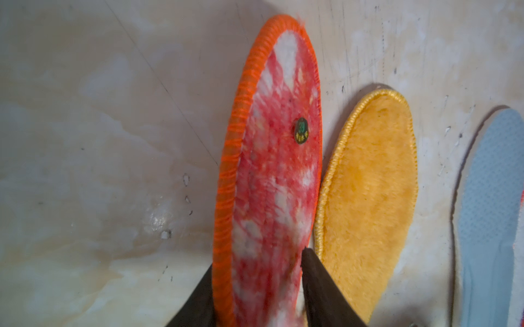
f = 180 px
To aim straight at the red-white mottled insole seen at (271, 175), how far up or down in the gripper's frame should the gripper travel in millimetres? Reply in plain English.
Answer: Target offset 46 mm up.
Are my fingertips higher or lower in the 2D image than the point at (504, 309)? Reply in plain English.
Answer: The fingertips are higher in the 2D image.
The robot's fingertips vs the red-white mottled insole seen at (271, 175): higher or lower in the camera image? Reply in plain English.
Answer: The robot's fingertips are lower in the camera image.
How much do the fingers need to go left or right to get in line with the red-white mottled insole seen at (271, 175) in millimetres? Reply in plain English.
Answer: 3 mm to the right or so.
